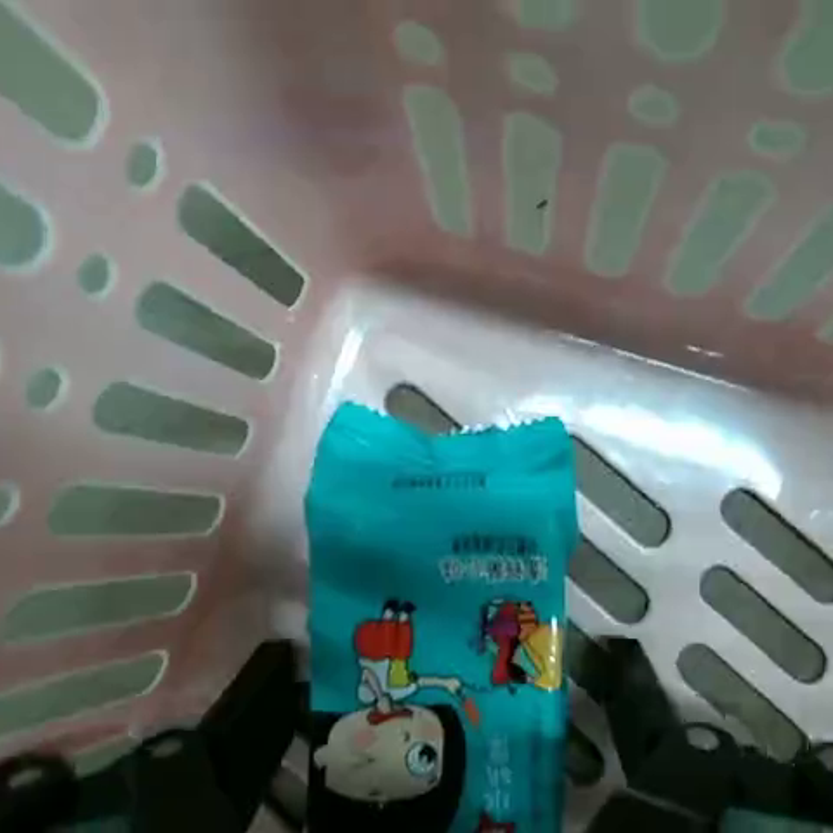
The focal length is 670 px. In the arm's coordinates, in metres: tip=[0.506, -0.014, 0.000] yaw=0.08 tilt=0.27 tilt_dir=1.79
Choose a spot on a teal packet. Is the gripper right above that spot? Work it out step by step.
Teal packet: pixel (439, 608)
Spot straight below the gripper: (454, 654)
Gap right in the picture: about 0.000 m
Gap up in the picture: about 0.015 m
Picture right, in the arm's axes = (cos(yaw), sin(yaw)) = (cos(0.08), sin(0.08)) = (0.997, 0.080)
Picture up, in the arm's axes = (-sin(yaw), cos(yaw)) = (-0.080, 0.997)
Move = gap right * picture right + gap up * picture up = 0.000 * (0.997, 0.080) + 0.015 * (-0.080, 0.997) = (-0.001, 0.015) m
Target = tip + move = (0.506, -0.014) + (-0.001, 0.015) = (0.505, 0.001) m
Distance to move = sqrt((-0.001)^2 + 0.015^2) = 0.015 m
Lined up (within 0.02 m)? 0.015 < 0.02, so yes
